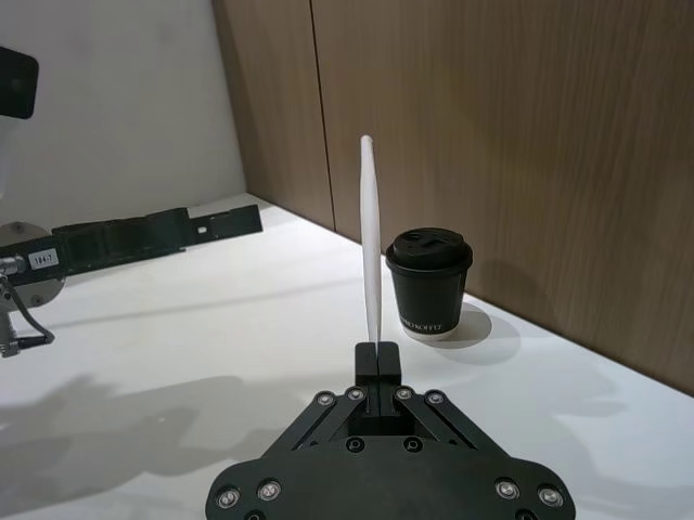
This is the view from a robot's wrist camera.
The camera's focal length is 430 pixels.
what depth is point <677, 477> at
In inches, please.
12.0
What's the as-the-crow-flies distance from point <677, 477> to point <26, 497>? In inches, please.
19.9
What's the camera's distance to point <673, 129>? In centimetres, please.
31.0
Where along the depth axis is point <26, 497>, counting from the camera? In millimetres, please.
349
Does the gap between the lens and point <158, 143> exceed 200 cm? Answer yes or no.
No.
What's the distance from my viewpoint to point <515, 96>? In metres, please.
0.400
